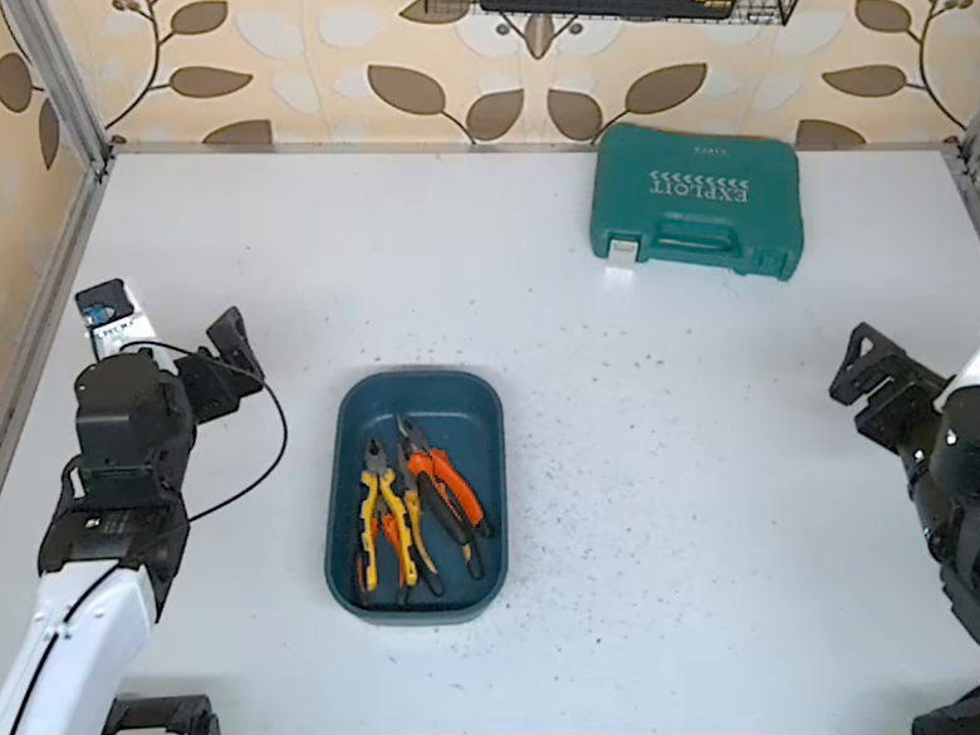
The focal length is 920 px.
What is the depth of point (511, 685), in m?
0.822
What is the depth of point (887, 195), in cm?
117.3
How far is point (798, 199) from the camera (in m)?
1.139
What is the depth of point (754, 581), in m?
0.877
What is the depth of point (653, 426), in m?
0.974
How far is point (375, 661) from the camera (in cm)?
83.3
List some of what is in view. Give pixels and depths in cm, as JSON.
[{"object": "large orange handled pliers", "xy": [441, 481], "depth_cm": 91.5}, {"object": "green plastic tool case", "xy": [658, 194], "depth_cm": 112.2}]
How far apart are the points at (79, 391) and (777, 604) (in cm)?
64.5
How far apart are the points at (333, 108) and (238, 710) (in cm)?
71.6
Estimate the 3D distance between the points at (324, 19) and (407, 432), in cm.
50.5
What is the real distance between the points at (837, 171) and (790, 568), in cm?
55.4
